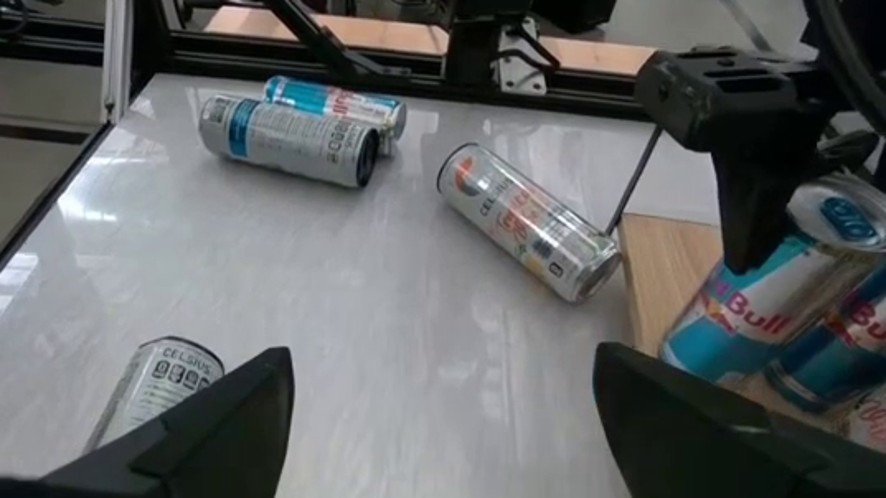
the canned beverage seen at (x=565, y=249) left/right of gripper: right
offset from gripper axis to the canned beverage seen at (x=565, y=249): right 115 mm / down 58 mm
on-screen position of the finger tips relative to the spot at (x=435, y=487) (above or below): above
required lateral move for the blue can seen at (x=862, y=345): right
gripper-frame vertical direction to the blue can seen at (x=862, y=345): down
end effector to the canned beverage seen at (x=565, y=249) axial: 279 mm
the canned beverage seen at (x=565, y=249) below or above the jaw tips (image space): above
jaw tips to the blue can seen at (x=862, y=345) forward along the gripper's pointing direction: 148 mm
